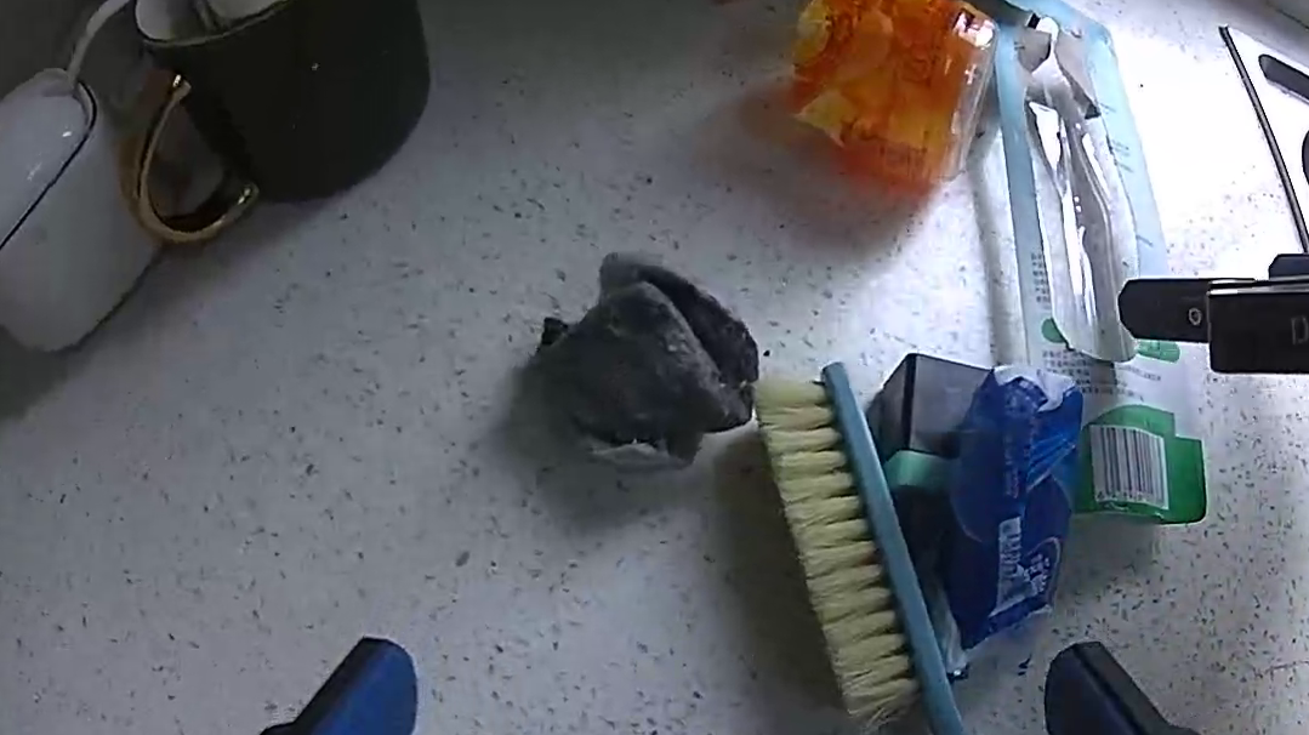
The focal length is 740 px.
In image terms, which way, right or left, should the gripper shift to go from the grey wad over to the blue crumpled wrapper? Right.
Trimming the picture from its right side, which would disappear sooner: the blue crumpled wrapper or the grey wad? The blue crumpled wrapper.
